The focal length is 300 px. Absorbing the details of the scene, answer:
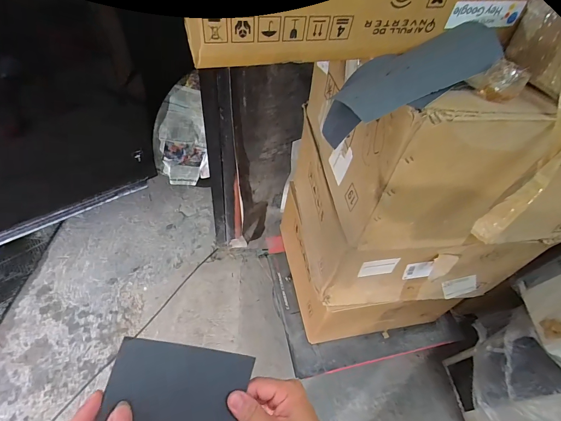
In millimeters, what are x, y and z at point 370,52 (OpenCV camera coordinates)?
(155, -272, 521)

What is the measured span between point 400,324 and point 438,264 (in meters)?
0.497

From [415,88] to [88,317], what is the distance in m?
1.625

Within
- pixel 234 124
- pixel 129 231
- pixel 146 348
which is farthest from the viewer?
pixel 129 231

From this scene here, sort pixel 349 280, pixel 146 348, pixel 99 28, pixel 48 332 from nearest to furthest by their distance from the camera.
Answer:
pixel 146 348 < pixel 349 280 < pixel 99 28 < pixel 48 332

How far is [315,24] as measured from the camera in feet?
1.471

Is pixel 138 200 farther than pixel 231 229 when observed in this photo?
Yes

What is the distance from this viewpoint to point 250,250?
5.444ft

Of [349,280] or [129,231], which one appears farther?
[129,231]

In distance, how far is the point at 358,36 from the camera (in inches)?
19.20

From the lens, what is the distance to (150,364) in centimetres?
28.8

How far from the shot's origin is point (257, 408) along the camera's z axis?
319 mm

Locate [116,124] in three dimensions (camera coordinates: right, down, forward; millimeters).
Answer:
(-759, -396, 1406)

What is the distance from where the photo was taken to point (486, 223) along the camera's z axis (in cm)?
50.5

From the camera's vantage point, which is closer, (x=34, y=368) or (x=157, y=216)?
(x=34, y=368)

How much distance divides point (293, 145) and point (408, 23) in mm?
792

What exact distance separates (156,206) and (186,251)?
39.4cm

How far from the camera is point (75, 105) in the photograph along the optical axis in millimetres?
1345

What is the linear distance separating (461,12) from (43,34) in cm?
150.4

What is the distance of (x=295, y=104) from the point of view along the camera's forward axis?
3.497 ft

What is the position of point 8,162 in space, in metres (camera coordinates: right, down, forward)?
(-1.403, -0.250, 1.566)

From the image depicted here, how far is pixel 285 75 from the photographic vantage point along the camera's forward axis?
967 mm

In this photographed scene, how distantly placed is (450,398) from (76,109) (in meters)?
2.016
